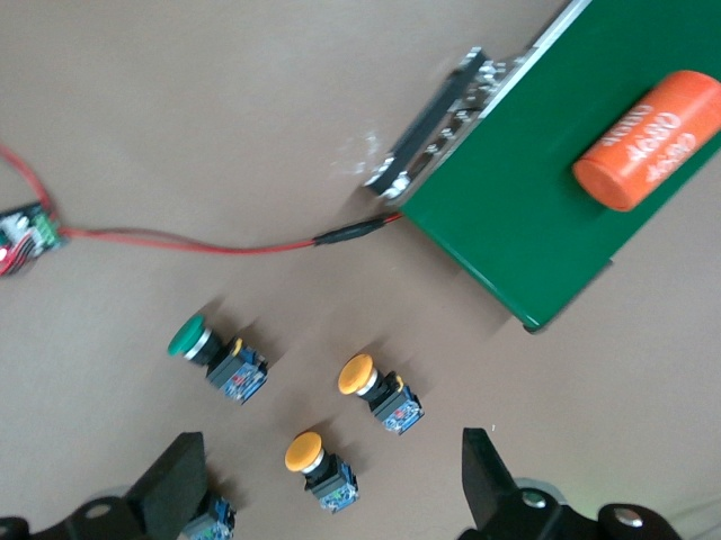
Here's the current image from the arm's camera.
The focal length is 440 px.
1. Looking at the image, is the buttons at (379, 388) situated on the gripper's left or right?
right
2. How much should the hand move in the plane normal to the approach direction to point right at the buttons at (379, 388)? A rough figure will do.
2 cm to the right, then 6 cm down
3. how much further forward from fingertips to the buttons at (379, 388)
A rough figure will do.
21 cm
